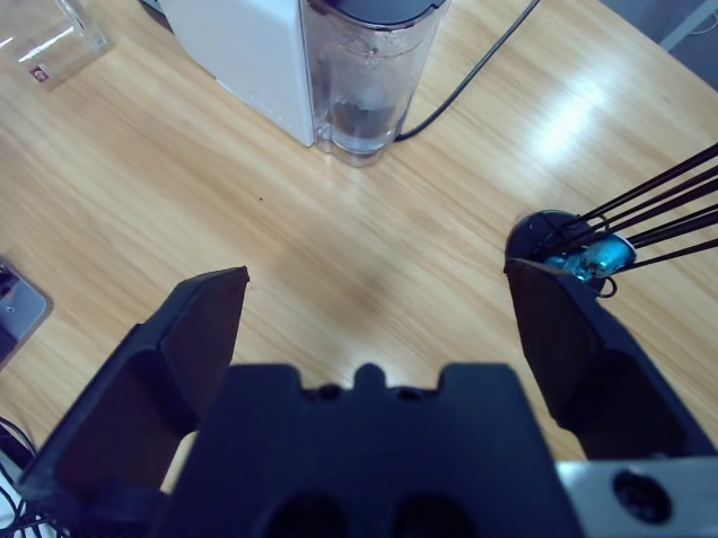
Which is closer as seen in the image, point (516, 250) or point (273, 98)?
point (273, 98)

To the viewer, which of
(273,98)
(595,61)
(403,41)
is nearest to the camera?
(403,41)

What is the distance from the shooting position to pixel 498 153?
0.378 m

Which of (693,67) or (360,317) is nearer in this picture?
(360,317)

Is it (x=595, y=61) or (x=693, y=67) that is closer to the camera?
(x=595, y=61)

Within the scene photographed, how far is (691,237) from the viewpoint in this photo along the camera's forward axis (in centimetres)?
37.5

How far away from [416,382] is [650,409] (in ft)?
0.887

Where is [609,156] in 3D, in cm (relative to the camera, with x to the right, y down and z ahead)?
(29.3, -13.2, 38.9)

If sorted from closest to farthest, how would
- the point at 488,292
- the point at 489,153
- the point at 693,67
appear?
the point at 488,292, the point at 489,153, the point at 693,67

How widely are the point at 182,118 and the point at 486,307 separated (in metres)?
0.370

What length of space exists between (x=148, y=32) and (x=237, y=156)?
181mm

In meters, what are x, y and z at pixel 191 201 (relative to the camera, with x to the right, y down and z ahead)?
(-0.166, -0.067, 0.341)

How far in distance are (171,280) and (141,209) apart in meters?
0.078

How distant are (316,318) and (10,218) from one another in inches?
12.24

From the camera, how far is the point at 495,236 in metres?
0.357

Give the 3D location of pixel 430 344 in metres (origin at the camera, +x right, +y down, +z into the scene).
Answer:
(0.071, 0.075, 0.326)

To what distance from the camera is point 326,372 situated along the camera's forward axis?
0.314m

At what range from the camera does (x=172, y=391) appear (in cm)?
7.8

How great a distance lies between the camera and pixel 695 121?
0.410 meters

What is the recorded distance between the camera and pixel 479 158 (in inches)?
14.78

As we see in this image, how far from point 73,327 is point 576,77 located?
23.90 inches

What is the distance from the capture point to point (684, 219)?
0.243 m

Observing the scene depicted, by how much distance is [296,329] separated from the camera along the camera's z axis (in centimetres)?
32.1
